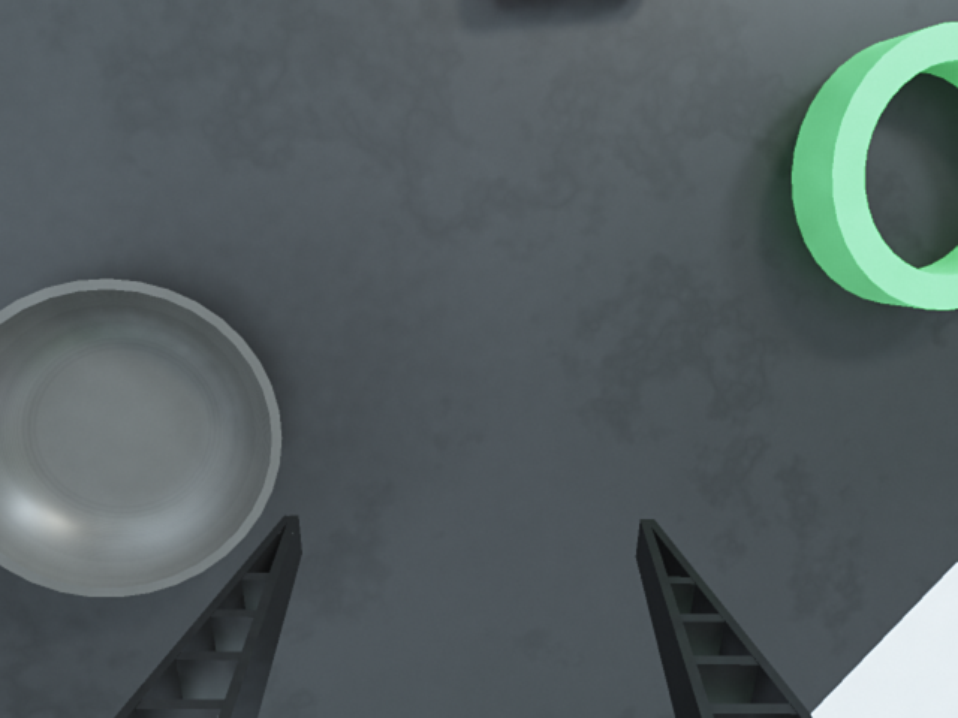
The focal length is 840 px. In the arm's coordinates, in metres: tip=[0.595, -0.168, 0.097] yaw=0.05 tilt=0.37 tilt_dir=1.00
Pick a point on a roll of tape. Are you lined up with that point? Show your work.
Roll of tape: pixel (841, 165)
Spot straight below the gripper: (385, 398)
Error right in the image ≈ 0.156 m
Error up in the image ≈ 0.083 m
Image right, in the arm's axes = (cos(yaw), sin(yaw)) = (cos(0.05), sin(0.05)) = (0.999, 0.050)
Image up, in the arm's axes = (-sin(yaw), cos(yaw)) = (-0.050, 0.999)
Move = error right × image right + error up × image up = 0.156 × (0.999, 0.050) + 0.083 × (-0.050, 0.999) = (0.152, 0.091) m
New position = tip + move = (0.595, -0.168) + (0.152, 0.091) = (0.747, -0.077) m
Distance to move = √(0.152² + 0.091²) = 0.177 m
Lined up (within 0.02 m)? 0.177 ≥ 0.02, so no
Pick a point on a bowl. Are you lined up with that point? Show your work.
Bowl: pixel (127, 439)
Spot straight below the gripper: (385, 398)
Error right in the image ≈ -0.084 m
Error up in the image ≈ -0.009 m
Image right, in the arm's axes = (cos(yaw), sin(yaw)) = (cos(0.05), sin(0.05)) = (0.999, 0.050)
Image up, in the arm's axes = (-sin(yaw), cos(yaw)) = (-0.050, 0.999)
Move = error right × image right + error up × image up = -0.084 × (0.999, 0.050) + (-0.009) × (-0.050, 0.999) = (-0.083, -0.013) m
New position = tip + move = (0.595, -0.168) + (-0.083, -0.013) = (0.512, -0.181) m
Distance to move = √((-0.083)² + (-0.013)²) = 0.084 m
Lined up (within 0.02 m)? 0.084 ≥ 0.02, so no
